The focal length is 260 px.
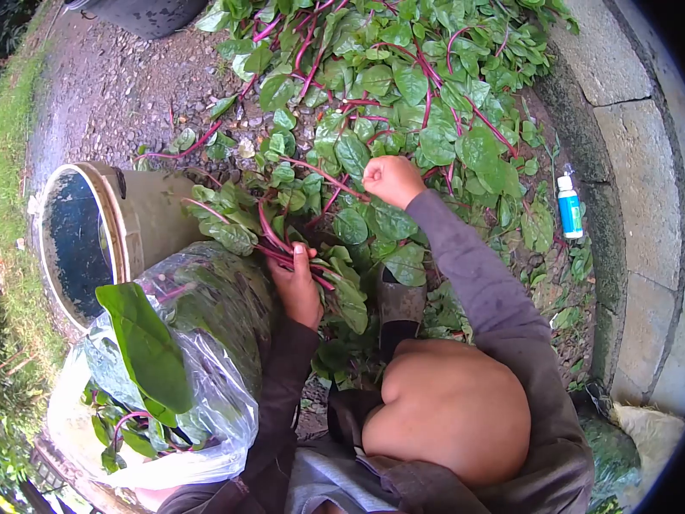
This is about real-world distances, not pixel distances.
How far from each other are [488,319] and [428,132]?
1.075 feet

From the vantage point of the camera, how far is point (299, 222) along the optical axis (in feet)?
1.79

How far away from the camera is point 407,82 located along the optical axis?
0.37 metres

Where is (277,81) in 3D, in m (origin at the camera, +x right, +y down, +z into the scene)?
(-0.107, -0.307, 0.373)

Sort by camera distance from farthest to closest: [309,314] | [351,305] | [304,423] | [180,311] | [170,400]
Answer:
[304,423], [351,305], [309,314], [180,311], [170,400]

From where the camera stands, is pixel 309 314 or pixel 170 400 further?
pixel 309 314

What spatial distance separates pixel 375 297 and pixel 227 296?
0.38 meters

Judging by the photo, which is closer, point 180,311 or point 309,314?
point 180,311

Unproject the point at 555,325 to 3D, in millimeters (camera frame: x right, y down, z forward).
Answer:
(645, 200, 577)

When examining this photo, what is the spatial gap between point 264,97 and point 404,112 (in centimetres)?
25.3

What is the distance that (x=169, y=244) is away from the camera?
0.40 metres

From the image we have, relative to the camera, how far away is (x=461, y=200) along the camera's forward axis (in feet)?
1.66

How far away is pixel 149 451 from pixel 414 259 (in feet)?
1.84

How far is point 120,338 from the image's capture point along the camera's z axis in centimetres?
12.5

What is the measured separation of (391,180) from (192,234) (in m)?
0.39

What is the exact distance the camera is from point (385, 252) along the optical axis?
526 millimetres

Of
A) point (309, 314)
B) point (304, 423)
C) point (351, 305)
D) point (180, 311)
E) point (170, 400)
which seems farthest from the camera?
point (304, 423)

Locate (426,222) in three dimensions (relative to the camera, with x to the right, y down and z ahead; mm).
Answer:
(118, -48, 352)

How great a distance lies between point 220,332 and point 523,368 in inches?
11.22

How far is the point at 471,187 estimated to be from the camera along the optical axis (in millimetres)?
482

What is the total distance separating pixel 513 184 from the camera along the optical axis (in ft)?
1.59

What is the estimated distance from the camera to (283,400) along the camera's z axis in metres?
0.32
